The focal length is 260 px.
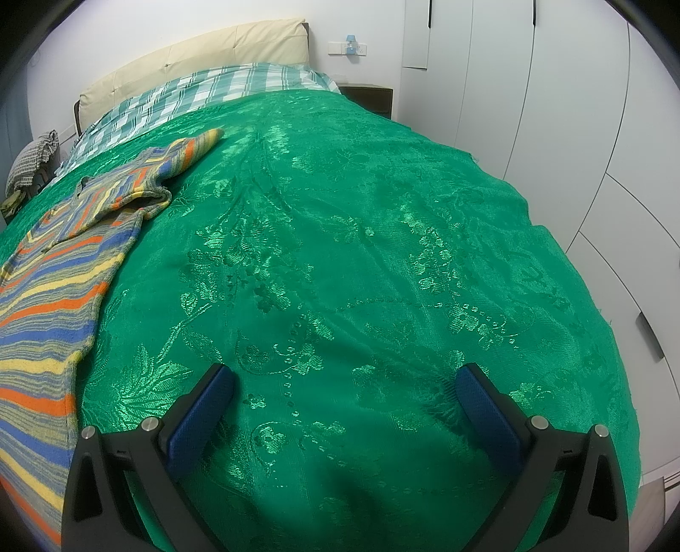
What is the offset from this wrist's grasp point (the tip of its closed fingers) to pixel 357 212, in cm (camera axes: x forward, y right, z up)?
(2.9, 0.6, 8.4)

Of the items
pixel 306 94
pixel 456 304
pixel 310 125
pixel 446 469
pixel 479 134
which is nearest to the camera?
pixel 446 469

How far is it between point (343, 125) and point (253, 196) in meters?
0.185

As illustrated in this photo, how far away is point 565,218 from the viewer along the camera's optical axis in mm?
612

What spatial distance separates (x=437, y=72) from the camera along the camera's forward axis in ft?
3.320

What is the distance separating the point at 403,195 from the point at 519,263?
3.57 inches

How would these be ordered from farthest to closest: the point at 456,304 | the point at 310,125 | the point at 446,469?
the point at 310,125 → the point at 456,304 → the point at 446,469

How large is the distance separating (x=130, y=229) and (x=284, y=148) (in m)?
0.167

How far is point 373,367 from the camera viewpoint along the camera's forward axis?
0.095 metres

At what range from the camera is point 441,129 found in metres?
1.166

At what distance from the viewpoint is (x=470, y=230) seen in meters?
0.151

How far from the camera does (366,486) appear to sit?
68 mm

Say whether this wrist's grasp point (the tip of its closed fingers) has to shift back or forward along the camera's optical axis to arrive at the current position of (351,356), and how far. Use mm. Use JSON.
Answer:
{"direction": "back", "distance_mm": 31}

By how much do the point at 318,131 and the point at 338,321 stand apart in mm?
255

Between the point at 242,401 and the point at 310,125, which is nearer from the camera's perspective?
the point at 242,401

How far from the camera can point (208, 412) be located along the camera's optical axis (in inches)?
2.83

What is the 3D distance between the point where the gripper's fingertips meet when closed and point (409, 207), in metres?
0.105

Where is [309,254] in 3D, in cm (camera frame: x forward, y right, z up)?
(13.4, -1.8, 1.9)

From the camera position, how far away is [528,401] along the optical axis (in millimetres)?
82

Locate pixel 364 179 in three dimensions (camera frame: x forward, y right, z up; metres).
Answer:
(0.186, 0.014, 0.084)

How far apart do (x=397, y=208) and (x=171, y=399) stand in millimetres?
163

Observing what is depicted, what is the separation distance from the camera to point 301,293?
0.386 ft

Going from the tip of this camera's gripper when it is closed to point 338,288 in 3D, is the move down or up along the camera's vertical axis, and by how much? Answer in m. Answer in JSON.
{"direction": "up", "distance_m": 0.037}

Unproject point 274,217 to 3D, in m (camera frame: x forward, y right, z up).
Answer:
(0.157, -0.044, 0.046)

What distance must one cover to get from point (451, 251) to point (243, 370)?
0.120 metres

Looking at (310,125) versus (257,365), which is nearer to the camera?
(257,365)
